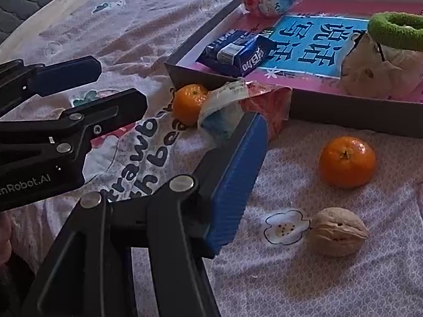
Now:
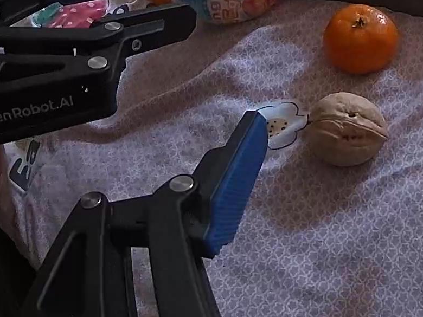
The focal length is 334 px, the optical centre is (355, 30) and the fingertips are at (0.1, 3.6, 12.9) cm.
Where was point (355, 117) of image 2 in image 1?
[342, 226]
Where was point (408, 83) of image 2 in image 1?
[384, 194]
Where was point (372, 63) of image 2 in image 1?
[356, 182]
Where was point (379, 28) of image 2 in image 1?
[360, 158]
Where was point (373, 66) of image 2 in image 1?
[357, 183]
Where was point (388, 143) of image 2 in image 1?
[368, 240]
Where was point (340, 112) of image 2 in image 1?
[331, 223]
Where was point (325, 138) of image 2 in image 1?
[321, 240]
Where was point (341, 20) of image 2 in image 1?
[332, 152]
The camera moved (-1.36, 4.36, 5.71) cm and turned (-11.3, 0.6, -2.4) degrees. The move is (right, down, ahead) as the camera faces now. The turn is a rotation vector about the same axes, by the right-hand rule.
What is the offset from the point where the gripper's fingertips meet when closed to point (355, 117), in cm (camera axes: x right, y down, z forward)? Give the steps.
Match in image 1: (342, 226)
Lens distortion: too large to triangulate
Depth by eye ≈ 13.6 cm
Right of the camera = (x - centre x) × depth / focal length = (355 - 355) × 13.6 / 334 = 0.0 cm
Down from the camera = (y - centre y) × depth / focal length = (117 - 30) × 13.6 / 334 = 3.5 cm
From the fingertips = (right, down, depth) - fingertips = (0.0, 3.5, 13.6) - (0.1, 3.6, 12.9) = (-0.1, -0.1, 0.7) cm
Would the fingertips close on that exact spot? maybe
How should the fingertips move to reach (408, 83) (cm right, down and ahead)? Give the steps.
Match in image 1: (384, 194)
Lens distortion: too large to triangulate
Depth by eye ≈ 17.5 cm
Right of the camera = (x - centre x) × depth / focal length = (408 - 355) × 17.5 / 334 = 2.8 cm
Down from the camera = (y - centre y) × depth / focal length = (83 - 30) × 17.5 / 334 = 2.8 cm
From the fingertips = (right, down, depth) - fingertips = (2.8, 2.8, 17.5) - (0.1, 3.6, 12.9) = (2.7, -0.8, 4.6) cm
Would the fingertips close on that exact spot? no
